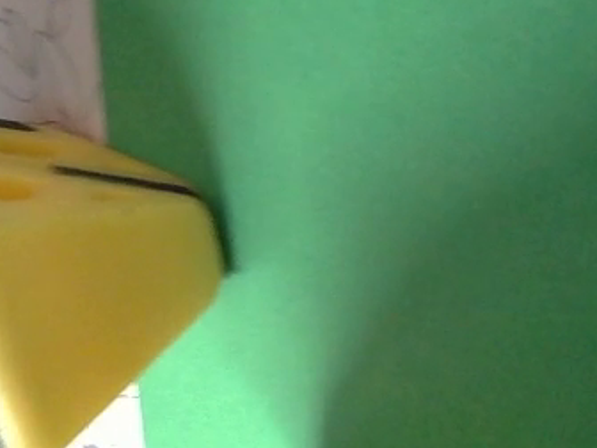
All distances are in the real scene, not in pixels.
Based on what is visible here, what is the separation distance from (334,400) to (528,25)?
0.181 ft

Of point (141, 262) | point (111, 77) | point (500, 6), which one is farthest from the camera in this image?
point (111, 77)

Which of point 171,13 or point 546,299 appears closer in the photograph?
point 546,299

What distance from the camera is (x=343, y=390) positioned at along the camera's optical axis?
0.094 meters

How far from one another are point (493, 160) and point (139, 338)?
0.165ft

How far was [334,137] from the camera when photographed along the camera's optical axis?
8.4cm

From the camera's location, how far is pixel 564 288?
6.9 cm

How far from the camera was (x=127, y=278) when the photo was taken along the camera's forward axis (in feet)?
0.290

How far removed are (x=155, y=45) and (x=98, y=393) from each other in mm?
50

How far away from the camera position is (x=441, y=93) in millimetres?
73

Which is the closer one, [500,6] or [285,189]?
[500,6]

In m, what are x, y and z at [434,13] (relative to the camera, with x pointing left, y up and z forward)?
(-0.014, 0.021, 0.071)

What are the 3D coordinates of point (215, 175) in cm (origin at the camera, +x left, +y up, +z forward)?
(1.2, 0.7, 10.0)

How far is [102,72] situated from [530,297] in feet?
0.248

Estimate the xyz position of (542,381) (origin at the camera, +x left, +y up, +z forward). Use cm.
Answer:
(-2.5, -1.6, 7.2)

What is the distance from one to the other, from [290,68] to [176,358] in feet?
0.193

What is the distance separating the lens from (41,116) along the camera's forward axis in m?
0.129

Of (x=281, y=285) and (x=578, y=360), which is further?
(x=281, y=285)

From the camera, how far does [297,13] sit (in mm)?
82

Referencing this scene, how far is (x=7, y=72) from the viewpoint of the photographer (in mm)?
133

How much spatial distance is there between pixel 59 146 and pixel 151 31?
2.4 cm

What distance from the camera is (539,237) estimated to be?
7.0cm

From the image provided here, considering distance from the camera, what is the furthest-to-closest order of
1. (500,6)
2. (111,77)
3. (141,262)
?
1. (111,77)
2. (141,262)
3. (500,6)
